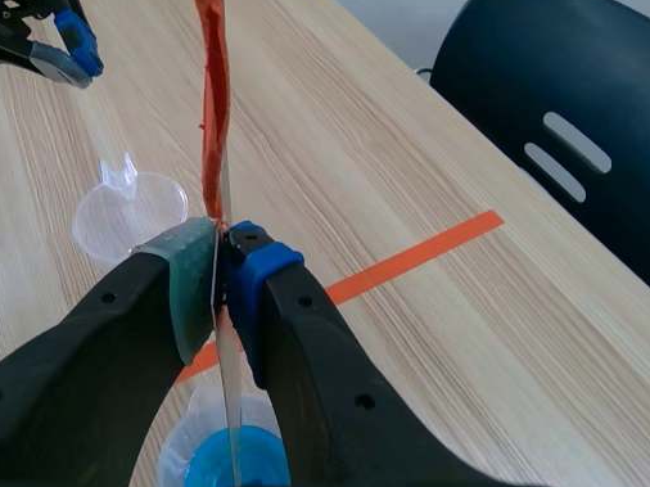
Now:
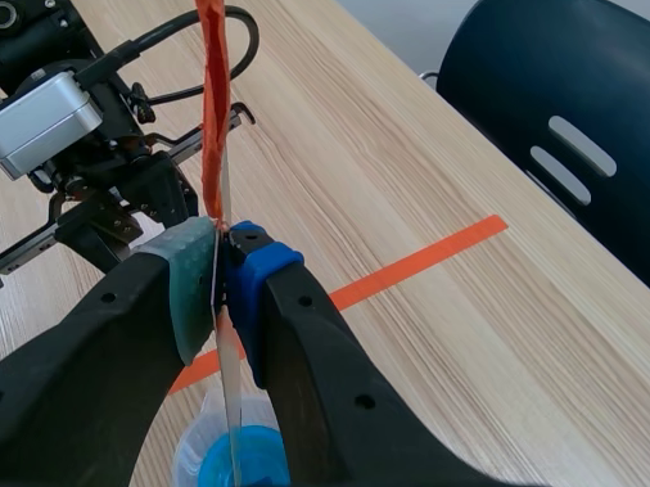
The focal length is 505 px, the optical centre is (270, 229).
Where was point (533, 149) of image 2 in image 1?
[528, 146]
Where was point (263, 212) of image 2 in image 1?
[255, 207]
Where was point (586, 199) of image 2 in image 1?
[581, 197]
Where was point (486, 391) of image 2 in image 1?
[482, 390]
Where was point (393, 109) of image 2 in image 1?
[387, 104]
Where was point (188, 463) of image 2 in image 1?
[173, 464]
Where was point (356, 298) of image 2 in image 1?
[349, 295]
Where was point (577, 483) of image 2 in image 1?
[576, 484]
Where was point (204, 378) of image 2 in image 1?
[192, 377]
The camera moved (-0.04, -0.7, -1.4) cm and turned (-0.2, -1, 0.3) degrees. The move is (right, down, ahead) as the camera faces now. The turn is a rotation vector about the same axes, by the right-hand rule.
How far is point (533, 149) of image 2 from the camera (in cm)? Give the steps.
In image 1: (528, 146)
Lens distortion: small
Corrected for the turn = (528, 146) rotated by (0.2, 1, -0.3) degrees = (539, 142)
Shift in y = 142 − 149 = -7 px, too small to triangulate
Depth by eye ≈ 71.6 cm
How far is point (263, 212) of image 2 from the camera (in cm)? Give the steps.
In image 1: (255, 207)
Lens distortion: small
Corrected for the turn = (255, 207) rotated by (0.2, 1, -0.3) degrees = (264, 205)
Shift in y = 205 − 212 = -7 px, too small to triangulate
Depth by eye ≈ 53.1 cm
